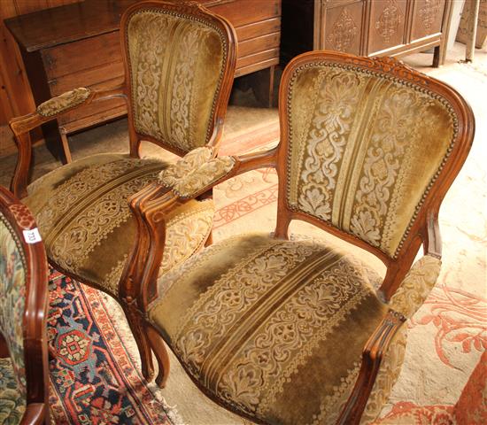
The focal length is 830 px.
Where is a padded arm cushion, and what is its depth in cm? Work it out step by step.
Location: (196, 173)
Edge pixels: (162, 184), (234, 158)
Size in the image = sqrt((234 - 162)**2 + (184 - 158)**2) = 77 px
Real size ~ 18.6 cm
Depth = focal length * real size / size in the image = 830 * 18.6 / 77 = 200.5 cm
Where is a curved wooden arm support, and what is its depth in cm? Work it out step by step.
Location: (155, 229)
Edge pixels: (119, 293), (270, 150)
Size in the image = sqrt((270 - 119)**2 + (293 - 150)**2) = 208 px
Real size ~ 50.4 cm
Depth = focal length * real size / size in the image = 830 * 50.4 / 208 = 201.1 cm
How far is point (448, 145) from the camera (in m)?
1.824
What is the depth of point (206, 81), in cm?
226.0
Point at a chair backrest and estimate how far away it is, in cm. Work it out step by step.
Location: (368, 147)
Edge pixels: (301, 55), (425, 225)
Size in the image = sqrt((425 - 301)**2 + (225 - 55)**2) = 210 px
Real size ~ 49.4 cm
Depth = focal length * real size / size in the image = 830 * 49.4 / 210 = 195.2 cm
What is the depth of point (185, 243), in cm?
221.2
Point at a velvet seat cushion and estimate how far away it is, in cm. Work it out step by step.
Location: (106, 218)
Edge pixels: (23, 200), (209, 228)
Size in the image = sqrt((209 - 23)**2 + (228 - 200)**2) = 188 px
Real size ~ 51.0 cm
Depth = focal length * real size / size in the image = 830 * 51.0 / 188 = 225.2 cm
